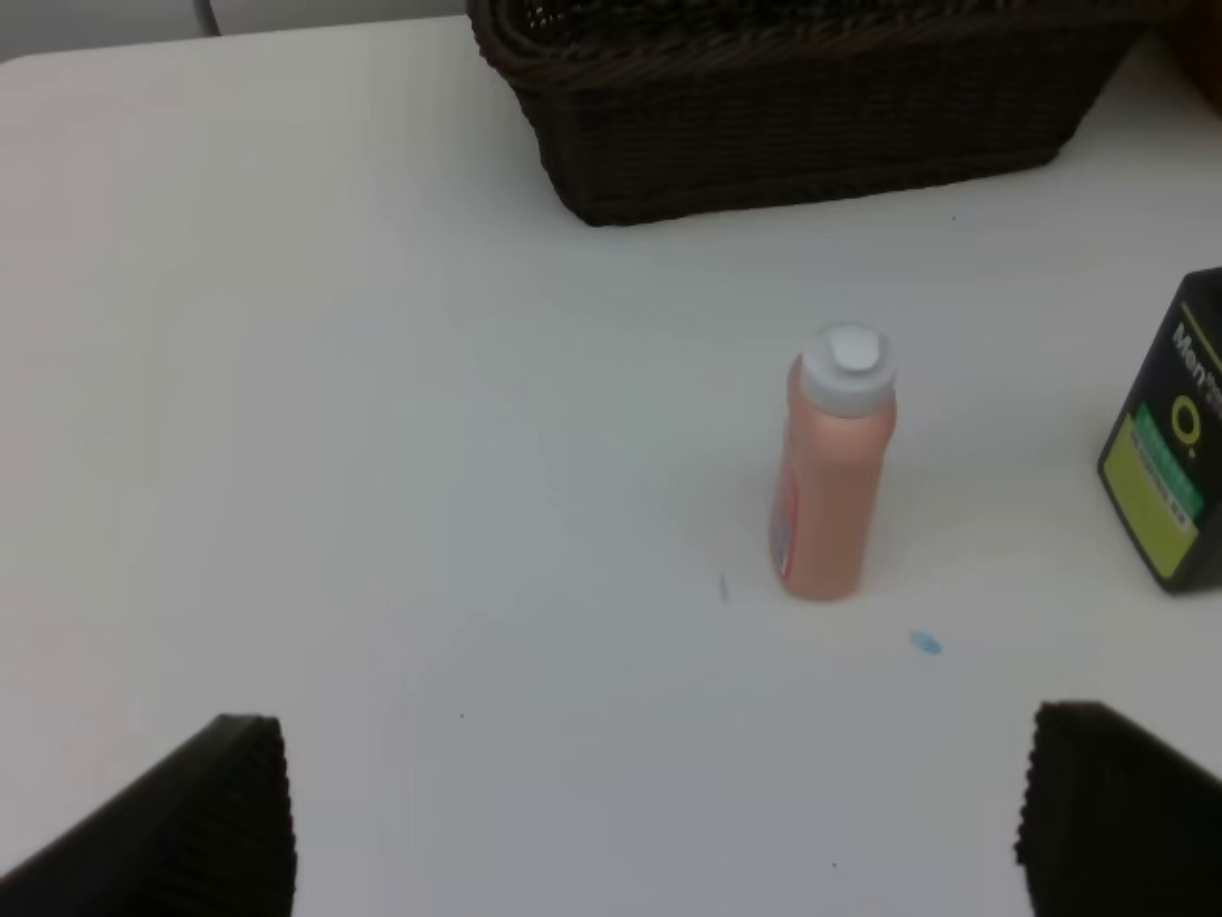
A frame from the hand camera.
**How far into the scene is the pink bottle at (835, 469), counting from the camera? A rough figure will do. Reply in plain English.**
Depth: 36cm.

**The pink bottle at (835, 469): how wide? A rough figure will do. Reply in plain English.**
roughly 3cm

